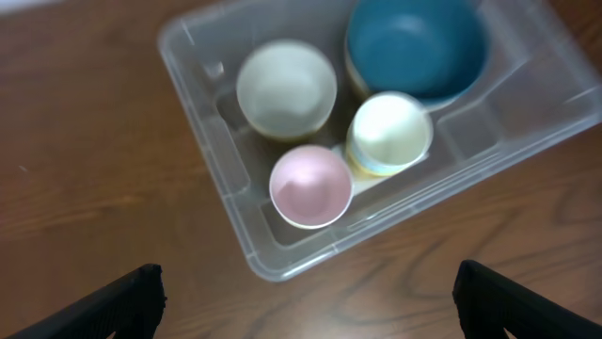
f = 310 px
Which one is closer to the lens, the yellow cup at <389, 132> or the cream bowl at <286, 89>, in this image? yellow cup
Which one is closer to the lens, the blue bowl at <417, 42> or the pink cup at <310, 185>, in this image? pink cup
Which one is closer to the lens, the spot at pixel <91, 134> or the spot at pixel <529, 85>, in this image? spot at pixel <529, 85>
Give me the range from the camera to the spot at pixel <32, 250>. Answer in cm. No need to be exact. Digits only. 39
Tell me the distance between the camera and the spot at pixel <445, 207>. Answer in cm. No need to be exact. Digits only. 42
What's the straight distance from the pink cup at <310, 185> over to the yellow cup at <389, 132>, in cm? No need to be exact. Digits only. 12
Give me the range from the camera to the spot at pixel <412, 82>. Answer in cm. No need to be exact. Digits only. 42
